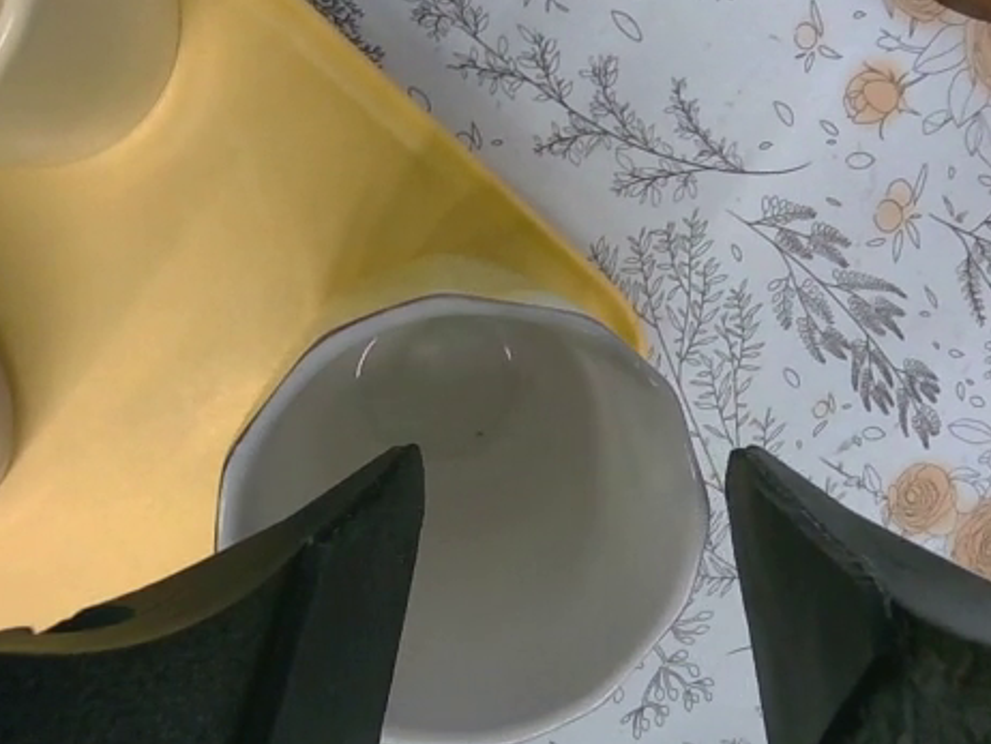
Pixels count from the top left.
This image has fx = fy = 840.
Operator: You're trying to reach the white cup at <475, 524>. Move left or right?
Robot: Looks like left.
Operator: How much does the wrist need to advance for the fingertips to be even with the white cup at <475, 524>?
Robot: 2.2 cm.
